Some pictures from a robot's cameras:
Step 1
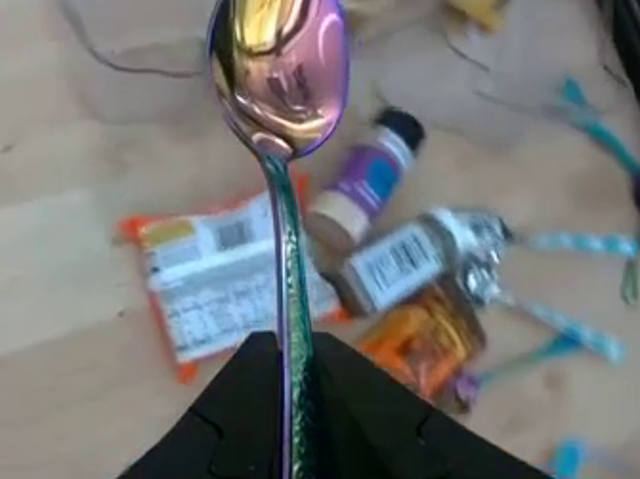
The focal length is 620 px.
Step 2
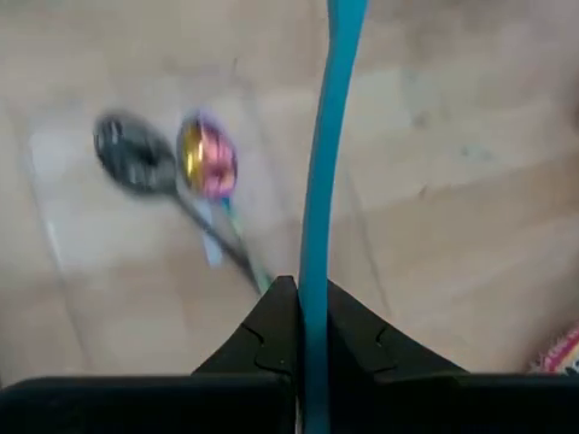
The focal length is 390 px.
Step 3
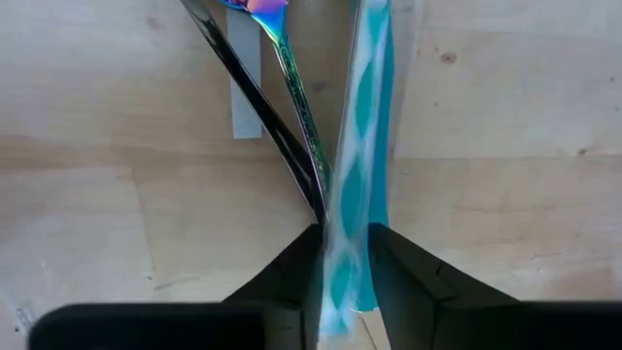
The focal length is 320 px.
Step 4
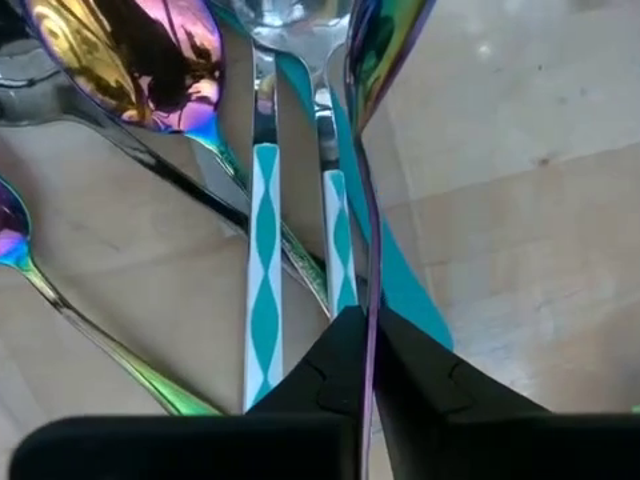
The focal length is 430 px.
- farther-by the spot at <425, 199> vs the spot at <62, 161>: 3.2 cm
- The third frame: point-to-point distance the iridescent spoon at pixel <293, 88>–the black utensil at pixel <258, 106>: 1.2 cm
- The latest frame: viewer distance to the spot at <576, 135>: 14.6 cm
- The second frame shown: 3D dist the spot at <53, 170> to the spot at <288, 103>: 15.6 cm
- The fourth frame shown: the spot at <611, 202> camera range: 16.0 cm
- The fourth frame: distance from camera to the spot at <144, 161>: 11.3 cm
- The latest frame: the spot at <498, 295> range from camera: 16.4 cm
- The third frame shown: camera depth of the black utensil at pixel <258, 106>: 9.6 cm
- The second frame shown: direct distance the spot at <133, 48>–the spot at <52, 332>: 18.1 cm
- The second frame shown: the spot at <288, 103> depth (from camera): 27.0 cm
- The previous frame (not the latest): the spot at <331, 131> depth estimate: 10.5 cm
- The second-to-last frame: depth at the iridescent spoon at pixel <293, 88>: 9.5 cm
